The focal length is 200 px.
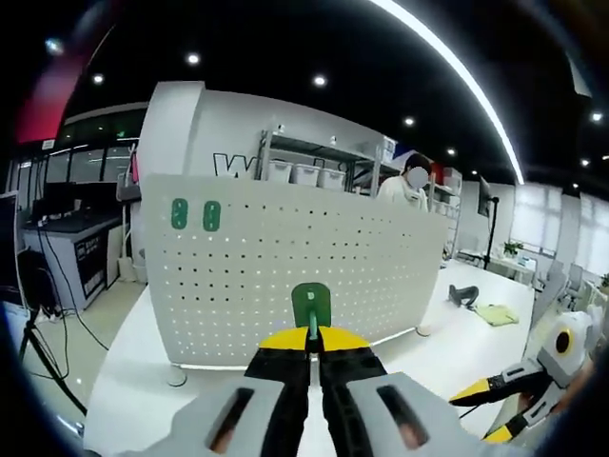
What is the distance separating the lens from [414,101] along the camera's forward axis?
2260 mm

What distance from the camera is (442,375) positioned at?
31.8 centimetres

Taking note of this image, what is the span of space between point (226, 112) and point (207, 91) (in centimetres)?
47.8

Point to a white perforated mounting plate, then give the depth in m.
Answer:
[285, 277], 0.333 m

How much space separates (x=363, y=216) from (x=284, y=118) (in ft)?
8.991

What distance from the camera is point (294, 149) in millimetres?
2542

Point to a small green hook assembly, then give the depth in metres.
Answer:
(311, 307), 0.120 metres

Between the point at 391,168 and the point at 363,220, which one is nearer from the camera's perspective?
the point at 363,220

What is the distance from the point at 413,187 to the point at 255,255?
131.9 cm

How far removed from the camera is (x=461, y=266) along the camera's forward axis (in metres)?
1.446

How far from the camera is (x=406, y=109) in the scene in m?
2.550

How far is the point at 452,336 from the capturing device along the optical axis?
47.8cm

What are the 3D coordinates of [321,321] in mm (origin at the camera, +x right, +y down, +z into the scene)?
(7, 56, 120)

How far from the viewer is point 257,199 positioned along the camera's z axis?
0.290 meters

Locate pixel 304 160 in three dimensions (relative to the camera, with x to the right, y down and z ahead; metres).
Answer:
(-0.083, -1.046, 2.764)

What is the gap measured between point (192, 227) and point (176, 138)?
7.843ft

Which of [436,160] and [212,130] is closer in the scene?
[212,130]

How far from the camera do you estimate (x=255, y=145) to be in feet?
8.088

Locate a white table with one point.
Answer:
[134,380]

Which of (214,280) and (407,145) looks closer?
(214,280)
